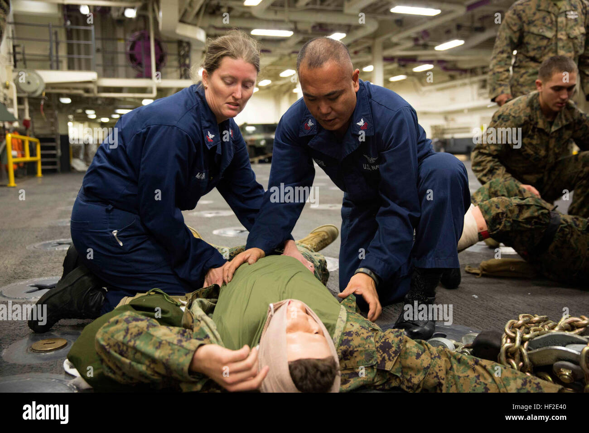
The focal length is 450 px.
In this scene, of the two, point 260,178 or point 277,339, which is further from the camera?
point 260,178

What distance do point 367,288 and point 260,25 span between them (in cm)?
1207

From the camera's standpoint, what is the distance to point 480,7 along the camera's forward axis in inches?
455

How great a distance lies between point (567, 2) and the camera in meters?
3.68

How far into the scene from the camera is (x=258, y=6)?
10383mm

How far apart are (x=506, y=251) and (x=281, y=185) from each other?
211cm

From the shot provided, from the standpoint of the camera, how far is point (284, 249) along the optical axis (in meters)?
2.04

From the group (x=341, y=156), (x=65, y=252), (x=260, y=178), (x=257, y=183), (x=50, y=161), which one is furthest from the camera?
(x=50, y=161)

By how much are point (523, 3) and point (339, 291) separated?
3036 mm

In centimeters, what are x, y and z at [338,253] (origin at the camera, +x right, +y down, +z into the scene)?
(32, 27, 321)

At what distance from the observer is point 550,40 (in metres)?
3.62

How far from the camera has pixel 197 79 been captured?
2.04 meters

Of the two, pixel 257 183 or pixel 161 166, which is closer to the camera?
pixel 161 166

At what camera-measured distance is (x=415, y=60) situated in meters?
17.5

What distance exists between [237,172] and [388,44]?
15612mm

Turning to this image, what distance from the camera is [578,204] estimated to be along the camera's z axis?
9.50ft

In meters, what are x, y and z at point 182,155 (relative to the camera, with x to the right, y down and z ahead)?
(-0.45, -0.24, 1.78)

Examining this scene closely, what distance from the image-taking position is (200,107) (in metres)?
1.88

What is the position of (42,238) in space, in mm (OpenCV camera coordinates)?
(-2055, 179, 3645)

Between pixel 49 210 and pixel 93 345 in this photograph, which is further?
pixel 49 210

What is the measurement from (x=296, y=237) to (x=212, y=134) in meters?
1.91

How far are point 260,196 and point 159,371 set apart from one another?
4.29 feet

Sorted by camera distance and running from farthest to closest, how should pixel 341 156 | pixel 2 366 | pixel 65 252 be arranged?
pixel 65 252 → pixel 341 156 → pixel 2 366
